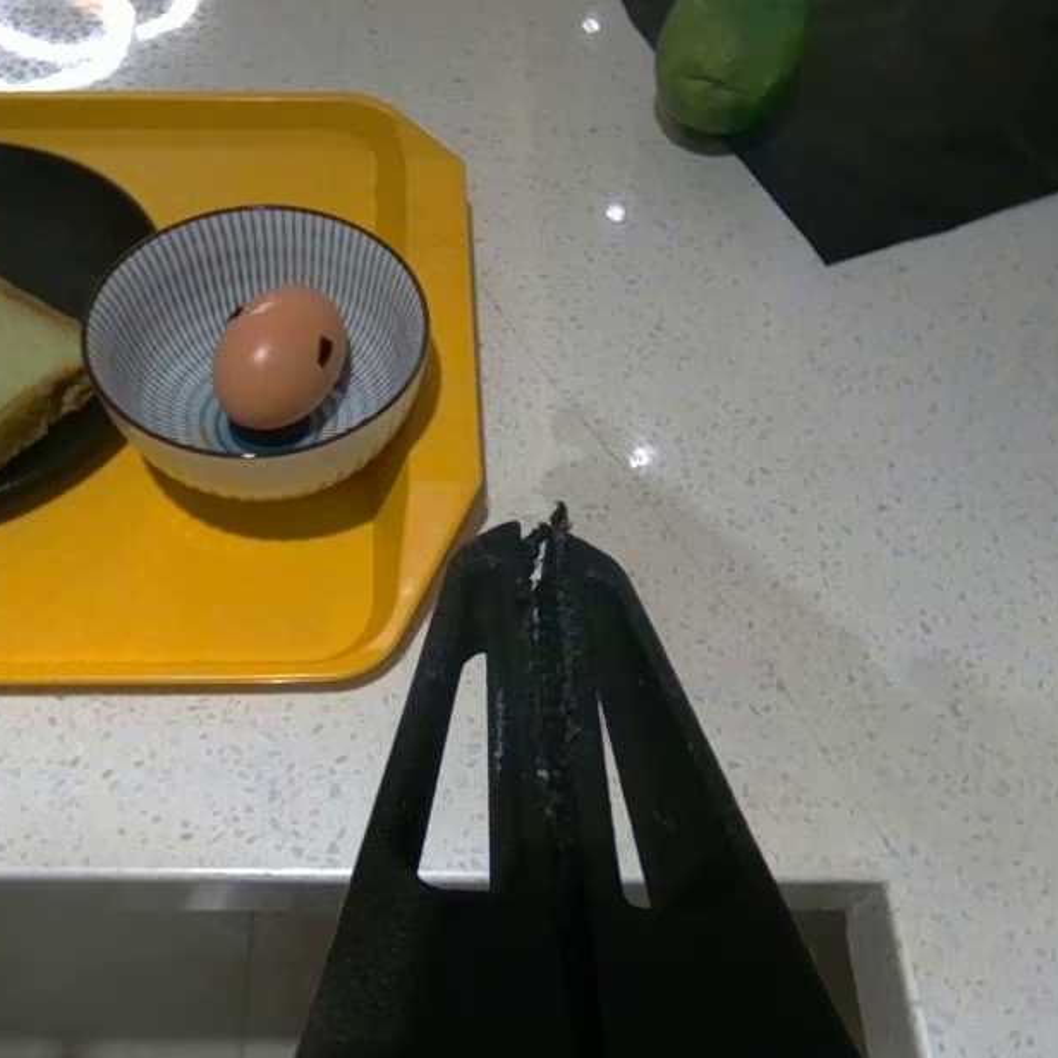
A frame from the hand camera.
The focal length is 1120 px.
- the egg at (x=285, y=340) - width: 5.0 cm
